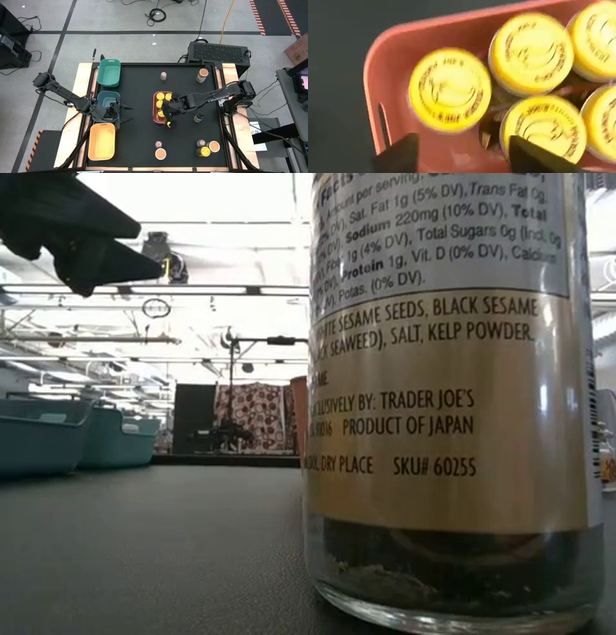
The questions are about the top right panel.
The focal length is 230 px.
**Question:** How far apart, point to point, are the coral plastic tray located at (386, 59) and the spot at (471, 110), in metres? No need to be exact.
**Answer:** Approximately 0.09 m.

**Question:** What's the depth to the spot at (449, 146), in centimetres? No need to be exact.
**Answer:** Approximately 23 cm.

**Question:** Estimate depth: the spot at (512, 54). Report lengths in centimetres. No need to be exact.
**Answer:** Approximately 14 cm.

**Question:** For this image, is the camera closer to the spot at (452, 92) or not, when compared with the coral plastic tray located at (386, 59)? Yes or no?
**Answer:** Yes.

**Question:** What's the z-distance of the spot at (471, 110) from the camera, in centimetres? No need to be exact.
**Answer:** Approximately 13 cm.

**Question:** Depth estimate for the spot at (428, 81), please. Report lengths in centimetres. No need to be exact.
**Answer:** Approximately 13 cm.

